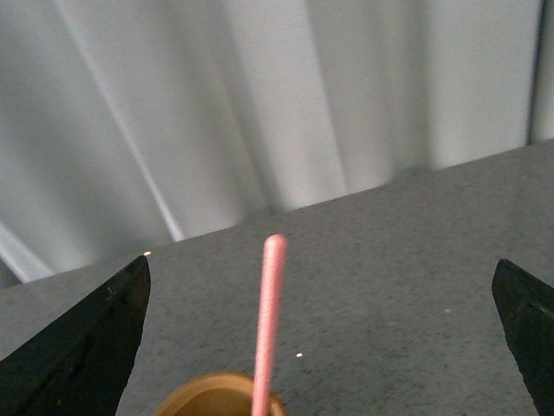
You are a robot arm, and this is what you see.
Suppose you drive the end effector forward by 0.03 metres. Would you still come up short of the pinkish-red chopstick near (268,321)?
Answer:
Yes
How should the TCP move vertically in its camera image, up or down, to point straight at the pinkish-red chopstick near (268,321)? Use a full sentence.
Answer:
In the camera picture, the jaws need to travel toward the pinkish-red chopstick near (268,321) by going down.
I need to line up with the pinkish-red chopstick near (268,321). How far sideways? Use a full sentence.
Answer:
The lateral offset of the pinkish-red chopstick near (268,321) from the gripper fingertips is 0.010 metres left.
